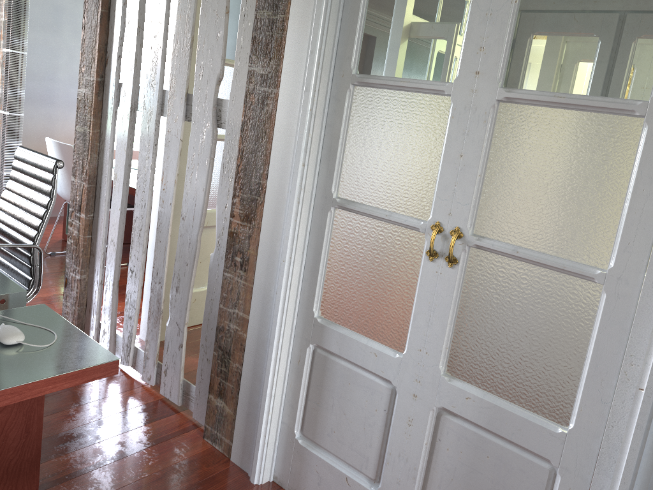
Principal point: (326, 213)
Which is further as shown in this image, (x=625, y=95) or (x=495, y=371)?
(x=495, y=371)

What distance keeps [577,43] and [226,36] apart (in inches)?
53.2

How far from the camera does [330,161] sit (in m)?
1.92

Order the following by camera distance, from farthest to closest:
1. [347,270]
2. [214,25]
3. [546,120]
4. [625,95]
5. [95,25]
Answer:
[95,25] → [214,25] → [347,270] → [546,120] → [625,95]

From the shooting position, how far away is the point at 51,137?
544cm

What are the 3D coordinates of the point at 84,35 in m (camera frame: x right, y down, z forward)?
(-1.22, -0.90, 2.85)

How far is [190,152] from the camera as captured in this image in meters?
2.40

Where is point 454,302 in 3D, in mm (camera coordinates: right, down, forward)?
(375, 259, 1649)

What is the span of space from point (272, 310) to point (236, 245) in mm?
300

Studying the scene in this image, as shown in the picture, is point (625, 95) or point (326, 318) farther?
point (326, 318)

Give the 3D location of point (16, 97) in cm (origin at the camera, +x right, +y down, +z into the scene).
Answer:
(-202, -75, 368)

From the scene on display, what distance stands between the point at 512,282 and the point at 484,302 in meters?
0.10

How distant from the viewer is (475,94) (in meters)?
1.57

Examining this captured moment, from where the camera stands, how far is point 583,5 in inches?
55.1

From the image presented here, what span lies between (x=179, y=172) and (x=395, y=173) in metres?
1.62

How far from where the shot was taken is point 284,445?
6.93 feet

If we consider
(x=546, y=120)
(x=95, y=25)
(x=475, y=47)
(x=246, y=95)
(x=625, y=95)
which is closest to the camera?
(x=625, y=95)

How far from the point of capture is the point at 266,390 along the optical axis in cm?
206

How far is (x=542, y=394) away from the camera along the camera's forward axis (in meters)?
1.50

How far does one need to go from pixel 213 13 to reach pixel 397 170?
108 cm

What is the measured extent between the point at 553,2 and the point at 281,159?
99cm

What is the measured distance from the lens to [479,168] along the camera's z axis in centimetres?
158
